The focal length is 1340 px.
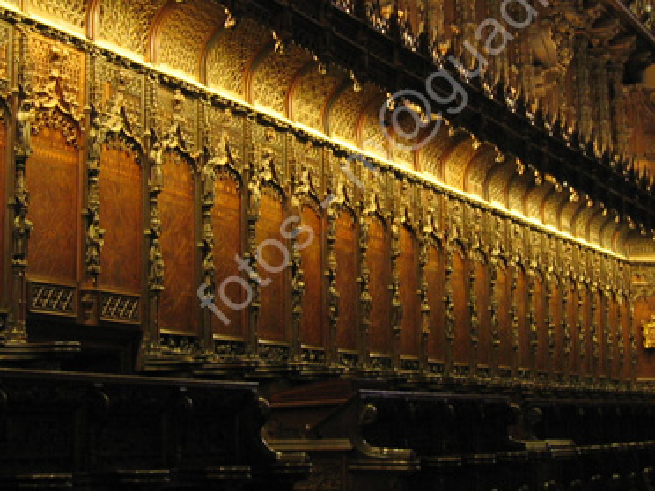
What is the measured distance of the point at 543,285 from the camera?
640 inches

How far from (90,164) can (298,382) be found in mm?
2067

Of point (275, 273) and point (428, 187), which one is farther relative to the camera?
point (428, 187)

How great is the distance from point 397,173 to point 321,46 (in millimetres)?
2653

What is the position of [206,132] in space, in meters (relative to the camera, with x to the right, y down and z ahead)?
(-0.85, -0.79, 9.44)

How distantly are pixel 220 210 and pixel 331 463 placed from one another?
11.3 ft

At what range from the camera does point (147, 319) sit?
8.64 metres

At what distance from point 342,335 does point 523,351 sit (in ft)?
15.6

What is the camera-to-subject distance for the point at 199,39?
925cm

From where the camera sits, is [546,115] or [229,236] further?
[546,115]

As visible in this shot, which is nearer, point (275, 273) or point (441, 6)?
point (275, 273)

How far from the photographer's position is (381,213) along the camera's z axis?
12.1 meters

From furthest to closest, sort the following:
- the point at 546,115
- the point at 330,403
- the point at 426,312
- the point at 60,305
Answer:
1. the point at 546,115
2. the point at 426,312
3. the point at 60,305
4. the point at 330,403

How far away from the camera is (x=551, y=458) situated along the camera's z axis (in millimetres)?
8345

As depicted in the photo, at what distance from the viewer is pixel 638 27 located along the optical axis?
20.4 meters

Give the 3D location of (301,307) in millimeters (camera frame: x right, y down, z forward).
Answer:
(-199, 482, 10589)

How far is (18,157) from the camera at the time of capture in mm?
7600

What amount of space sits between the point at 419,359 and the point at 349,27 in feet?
11.8

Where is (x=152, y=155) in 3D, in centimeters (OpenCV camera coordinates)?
(-115, -59, 881)

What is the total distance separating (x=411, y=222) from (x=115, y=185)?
15.6ft

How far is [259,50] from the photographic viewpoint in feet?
32.1

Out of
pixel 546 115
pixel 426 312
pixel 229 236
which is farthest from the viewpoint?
pixel 546 115

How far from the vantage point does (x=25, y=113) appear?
25.2 ft
